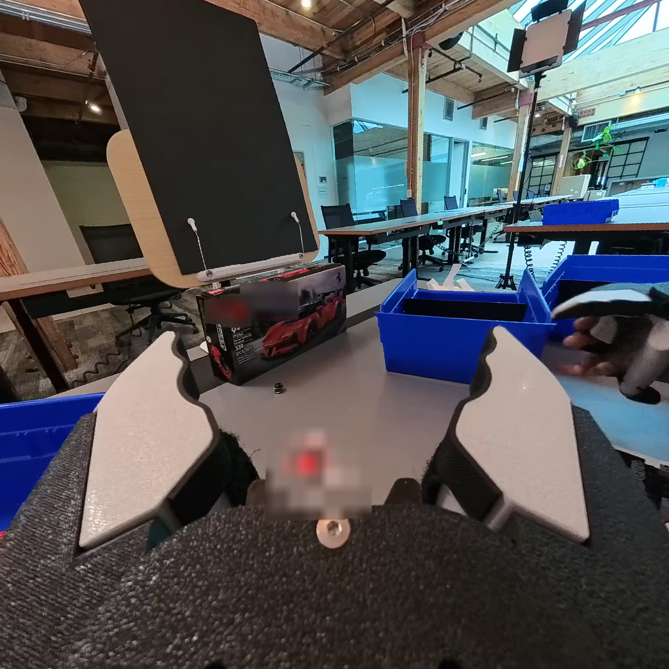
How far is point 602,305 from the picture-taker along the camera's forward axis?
244mm

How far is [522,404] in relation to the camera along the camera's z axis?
7.8 cm

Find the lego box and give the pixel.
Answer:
(275, 322)

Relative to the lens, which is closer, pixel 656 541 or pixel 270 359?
pixel 656 541

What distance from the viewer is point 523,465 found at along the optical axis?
0.208 ft

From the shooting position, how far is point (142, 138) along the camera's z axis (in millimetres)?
420

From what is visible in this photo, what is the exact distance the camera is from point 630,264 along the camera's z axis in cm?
57.8

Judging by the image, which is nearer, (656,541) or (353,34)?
(656,541)

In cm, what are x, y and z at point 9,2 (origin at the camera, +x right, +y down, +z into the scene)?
(-292.6, -298.9, 252.8)

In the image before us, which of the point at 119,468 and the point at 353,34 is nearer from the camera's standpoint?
the point at 119,468

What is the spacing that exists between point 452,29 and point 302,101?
2.493 m

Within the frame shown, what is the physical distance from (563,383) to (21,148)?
5624mm

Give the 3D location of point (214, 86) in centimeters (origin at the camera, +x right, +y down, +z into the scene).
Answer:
(-20.8, -43.1, 48.8)

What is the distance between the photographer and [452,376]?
0.398m

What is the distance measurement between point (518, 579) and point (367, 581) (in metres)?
0.023

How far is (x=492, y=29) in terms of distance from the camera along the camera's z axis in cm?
444.7

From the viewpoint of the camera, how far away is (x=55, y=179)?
408.8 cm

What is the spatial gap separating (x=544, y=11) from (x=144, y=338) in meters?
3.639

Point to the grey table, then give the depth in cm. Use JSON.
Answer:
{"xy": [354, 391], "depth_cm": 40.1}

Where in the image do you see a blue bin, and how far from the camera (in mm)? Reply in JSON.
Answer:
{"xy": [434, 347], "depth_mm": 387}
